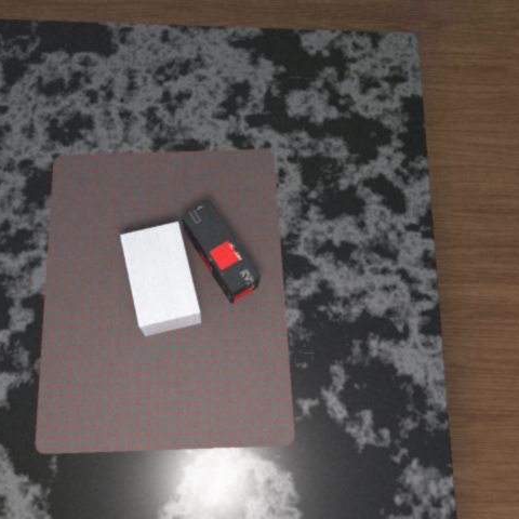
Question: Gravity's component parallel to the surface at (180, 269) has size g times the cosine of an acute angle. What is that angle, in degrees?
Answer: 90 degrees.

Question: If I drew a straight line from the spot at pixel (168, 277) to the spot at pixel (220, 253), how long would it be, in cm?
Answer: 7 cm.

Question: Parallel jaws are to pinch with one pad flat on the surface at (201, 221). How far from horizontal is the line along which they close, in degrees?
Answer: 90 degrees.

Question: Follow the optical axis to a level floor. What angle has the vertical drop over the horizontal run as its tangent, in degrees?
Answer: 71 degrees.

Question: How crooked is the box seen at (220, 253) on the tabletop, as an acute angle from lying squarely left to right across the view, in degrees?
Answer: 56 degrees.

